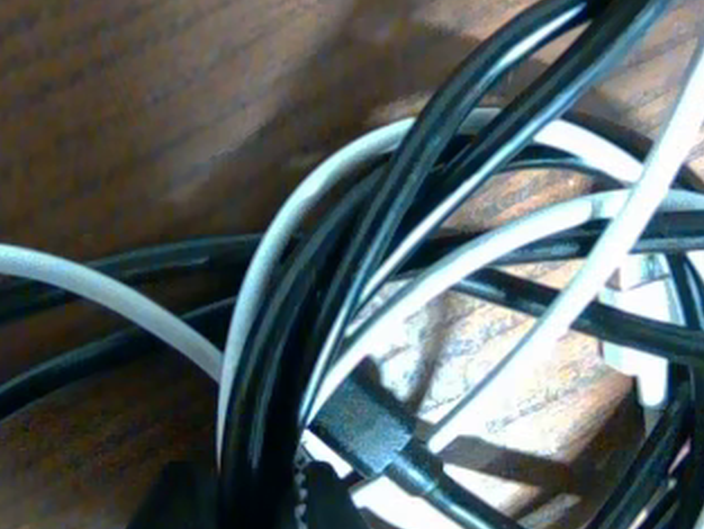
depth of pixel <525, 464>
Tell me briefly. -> Pixel <525, 464> sits about 0.118 m away.
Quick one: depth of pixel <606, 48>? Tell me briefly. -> Close to 0.081 m.
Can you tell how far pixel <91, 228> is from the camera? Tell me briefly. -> 0.083 m from the camera.
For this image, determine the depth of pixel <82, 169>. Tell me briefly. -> Its depth is about 0.081 m.
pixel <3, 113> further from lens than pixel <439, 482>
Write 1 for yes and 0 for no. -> 0
